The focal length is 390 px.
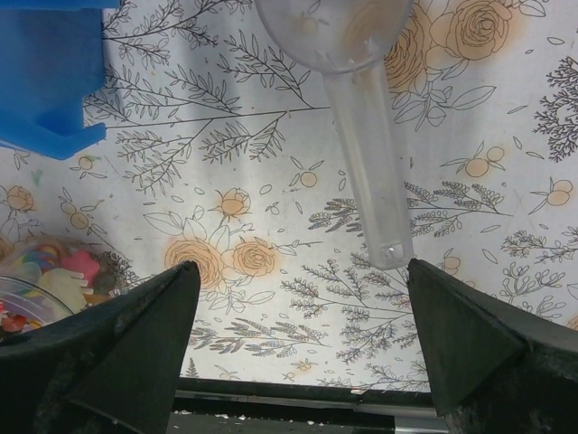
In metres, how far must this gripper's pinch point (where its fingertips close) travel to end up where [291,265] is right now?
0.098

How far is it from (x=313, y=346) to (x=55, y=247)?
0.599 feet

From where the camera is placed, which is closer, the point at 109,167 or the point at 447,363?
the point at 447,363

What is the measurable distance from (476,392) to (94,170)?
22.7 cm

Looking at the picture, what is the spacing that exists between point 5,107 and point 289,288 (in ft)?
0.573

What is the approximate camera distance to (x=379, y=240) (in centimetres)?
22.9

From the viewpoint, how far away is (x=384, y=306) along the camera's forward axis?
25.1 cm

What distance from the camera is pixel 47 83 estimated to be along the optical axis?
0.529ft

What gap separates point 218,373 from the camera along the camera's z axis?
0.993ft

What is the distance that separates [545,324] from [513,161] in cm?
14.0

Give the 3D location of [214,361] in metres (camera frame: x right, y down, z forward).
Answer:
(-0.056, 0.109, 0.297)

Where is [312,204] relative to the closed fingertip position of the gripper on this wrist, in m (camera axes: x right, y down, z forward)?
(0.009, -0.027, 0.076)

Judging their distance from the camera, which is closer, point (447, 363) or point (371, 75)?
point (447, 363)

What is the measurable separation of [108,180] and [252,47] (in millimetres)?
118

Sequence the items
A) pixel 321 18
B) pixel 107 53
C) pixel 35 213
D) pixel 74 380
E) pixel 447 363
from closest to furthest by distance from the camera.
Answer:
1. pixel 74 380
2. pixel 447 363
3. pixel 321 18
4. pixel 107 53
5. pixel 35 213

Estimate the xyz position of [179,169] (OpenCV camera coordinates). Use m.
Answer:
(-0.063, -0.027, 0.227)

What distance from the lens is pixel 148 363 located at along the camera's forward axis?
0.340 feet

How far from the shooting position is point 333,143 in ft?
0.677

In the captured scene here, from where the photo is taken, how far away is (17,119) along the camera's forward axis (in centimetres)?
14.2

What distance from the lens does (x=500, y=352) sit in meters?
0.076

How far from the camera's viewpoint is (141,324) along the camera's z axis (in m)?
0.099

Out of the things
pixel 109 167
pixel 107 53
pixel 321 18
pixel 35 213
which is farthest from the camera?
pixel 35 213

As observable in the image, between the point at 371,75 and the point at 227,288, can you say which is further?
the point at 227,288

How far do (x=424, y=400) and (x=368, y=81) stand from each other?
0.251m

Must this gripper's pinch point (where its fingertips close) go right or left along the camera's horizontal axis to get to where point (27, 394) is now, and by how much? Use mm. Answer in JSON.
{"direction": "left", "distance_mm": 45}

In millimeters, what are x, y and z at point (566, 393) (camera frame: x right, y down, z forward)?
(42, 26, 56)

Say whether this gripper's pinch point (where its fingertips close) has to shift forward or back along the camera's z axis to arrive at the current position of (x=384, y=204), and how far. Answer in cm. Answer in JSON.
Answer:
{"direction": "forward", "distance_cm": 6.9}
